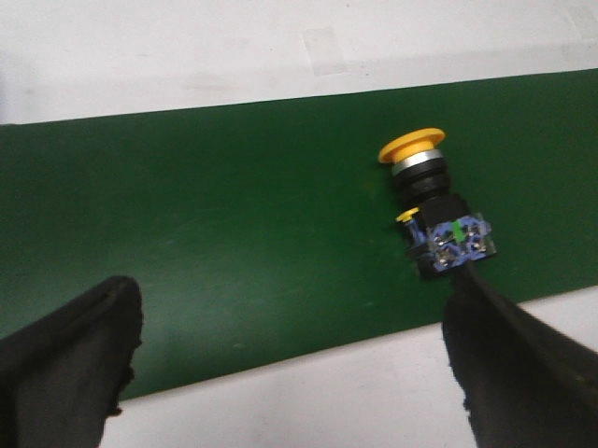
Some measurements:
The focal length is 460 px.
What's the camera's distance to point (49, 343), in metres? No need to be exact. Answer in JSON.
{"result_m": 0.07}
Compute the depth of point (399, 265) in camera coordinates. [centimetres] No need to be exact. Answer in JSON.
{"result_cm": 26}
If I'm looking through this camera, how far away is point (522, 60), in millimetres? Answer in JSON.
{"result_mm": 422}
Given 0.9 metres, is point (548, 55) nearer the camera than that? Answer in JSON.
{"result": true}
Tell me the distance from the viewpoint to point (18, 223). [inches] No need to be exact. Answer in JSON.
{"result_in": 9}
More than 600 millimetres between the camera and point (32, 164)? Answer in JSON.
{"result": false}
